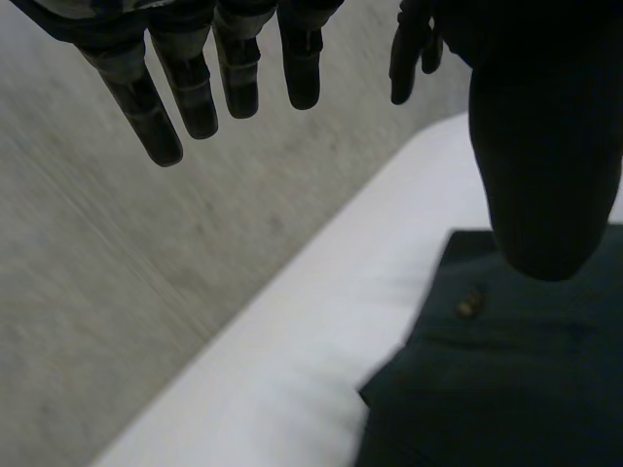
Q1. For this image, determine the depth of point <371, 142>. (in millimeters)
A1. About 815 millimetres.

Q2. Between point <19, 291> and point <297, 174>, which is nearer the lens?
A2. Point <19, 291>.

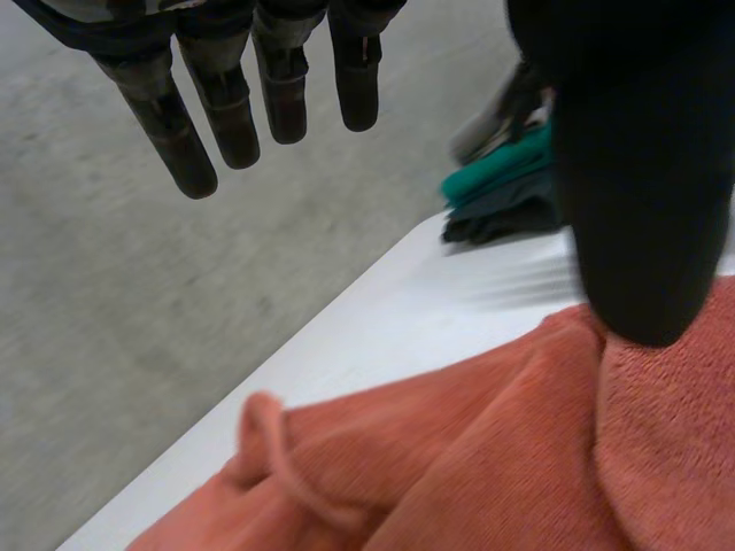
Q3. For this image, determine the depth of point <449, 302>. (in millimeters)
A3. About 519 millimetres.

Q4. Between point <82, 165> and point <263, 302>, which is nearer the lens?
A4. Point <82, 165>.

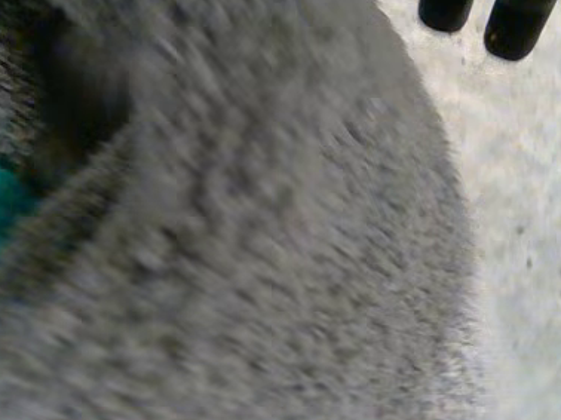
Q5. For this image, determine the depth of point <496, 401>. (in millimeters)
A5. About 514 millimetres.

